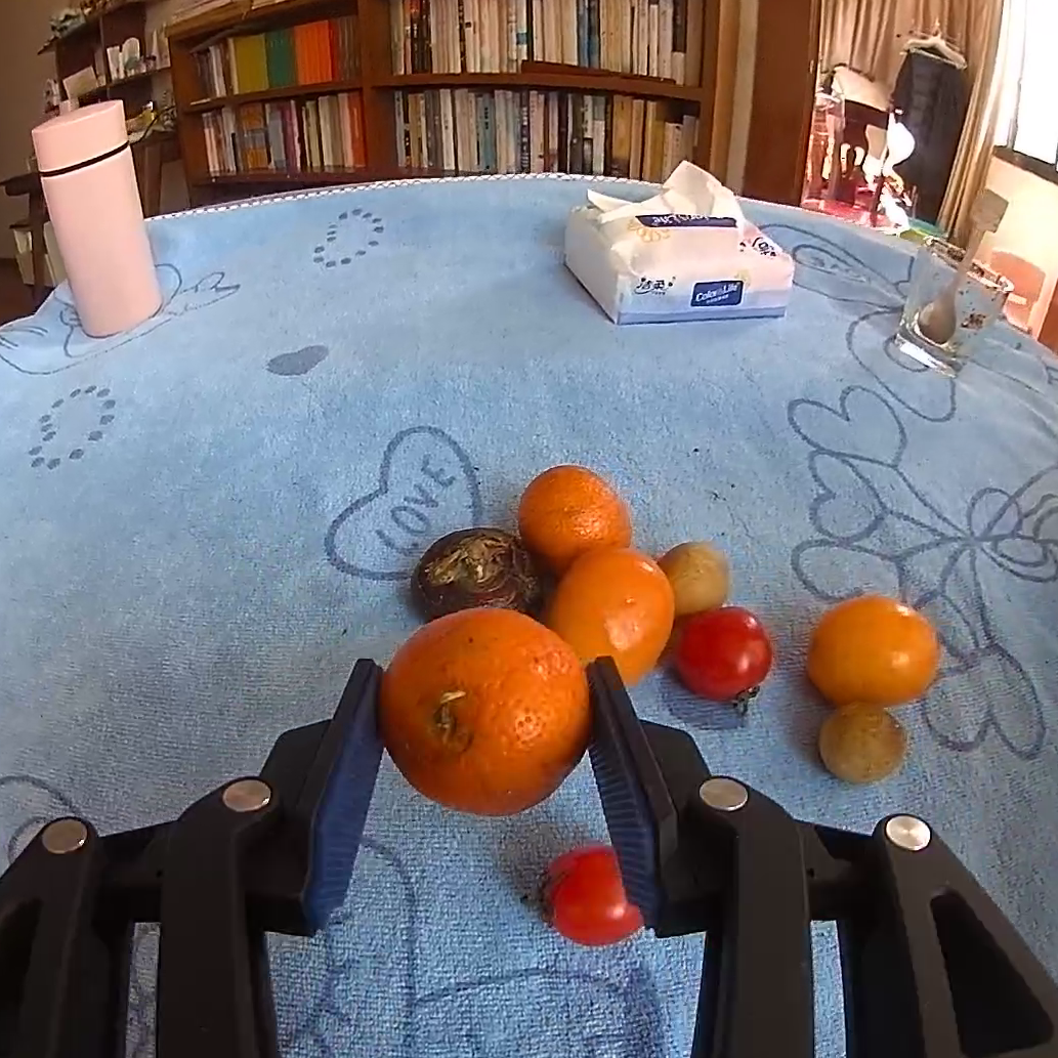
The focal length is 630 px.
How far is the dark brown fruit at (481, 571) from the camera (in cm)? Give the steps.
True span ≈ 3.9 cm
Edge pixels: (413, 574), (539, 569)
Span in the image = √((539 − 413)² + (574 − 569)²) = 126 px
Distance = focal length × true span / span in the image = 630 × 3.9 / 126 = 19.5 cm
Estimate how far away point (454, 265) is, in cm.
39.3
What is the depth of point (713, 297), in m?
0.336
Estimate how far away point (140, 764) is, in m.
0.159
